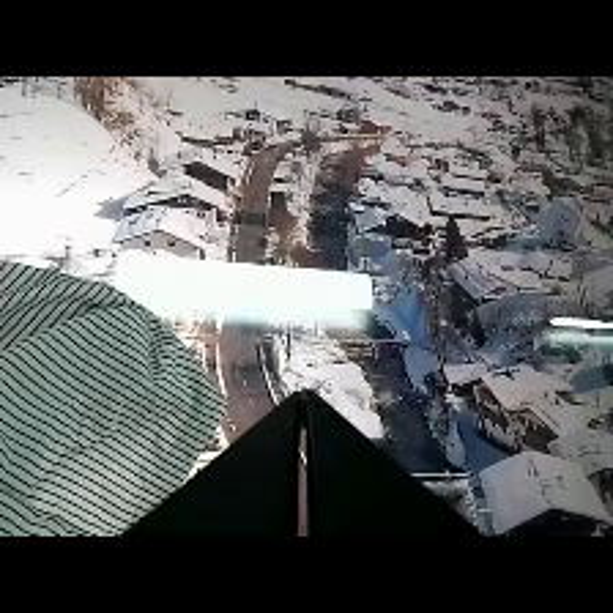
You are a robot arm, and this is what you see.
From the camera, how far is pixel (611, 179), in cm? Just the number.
39.4

